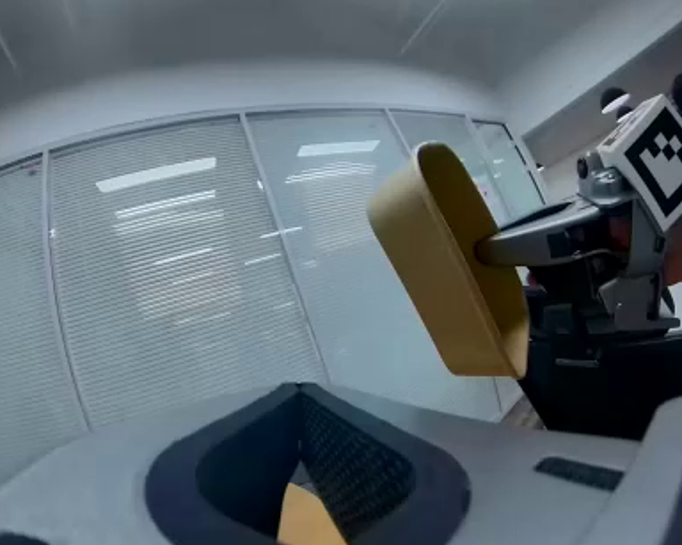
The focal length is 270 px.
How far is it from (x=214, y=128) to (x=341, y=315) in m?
1.19

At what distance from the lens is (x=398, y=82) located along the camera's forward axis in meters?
1.92

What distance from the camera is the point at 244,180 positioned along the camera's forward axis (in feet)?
4.03

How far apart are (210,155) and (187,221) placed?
38.0cm

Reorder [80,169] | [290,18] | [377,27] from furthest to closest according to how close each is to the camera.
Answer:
1. [377,27]
2. [290,18]
3. [80,169]

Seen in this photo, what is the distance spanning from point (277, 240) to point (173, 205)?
528 mm

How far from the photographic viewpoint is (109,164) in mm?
933

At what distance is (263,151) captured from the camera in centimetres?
130.0

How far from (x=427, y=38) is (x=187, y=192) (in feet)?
9.36

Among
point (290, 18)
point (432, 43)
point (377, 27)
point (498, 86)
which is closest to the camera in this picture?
point (290, 18)

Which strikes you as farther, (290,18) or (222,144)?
(290,18)

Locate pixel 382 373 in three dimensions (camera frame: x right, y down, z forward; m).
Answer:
(0.221, 0.520, 1.356)

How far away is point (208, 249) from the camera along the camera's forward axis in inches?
43.23

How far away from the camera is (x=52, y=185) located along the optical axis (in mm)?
779

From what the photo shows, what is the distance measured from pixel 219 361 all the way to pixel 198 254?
1.570ft

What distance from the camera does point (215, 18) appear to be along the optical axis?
4.240 feet

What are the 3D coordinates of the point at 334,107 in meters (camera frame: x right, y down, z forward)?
(-0.013, -1.045, 1.527)

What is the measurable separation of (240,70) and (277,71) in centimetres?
24.6

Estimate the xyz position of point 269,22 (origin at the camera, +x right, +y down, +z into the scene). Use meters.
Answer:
(-0.469, -1.882, 1.479)

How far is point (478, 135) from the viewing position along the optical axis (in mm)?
2244

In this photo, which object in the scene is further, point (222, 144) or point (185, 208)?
point (222, 144)

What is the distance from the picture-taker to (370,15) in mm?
1990

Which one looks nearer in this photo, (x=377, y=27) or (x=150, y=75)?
(x=150, y=75)
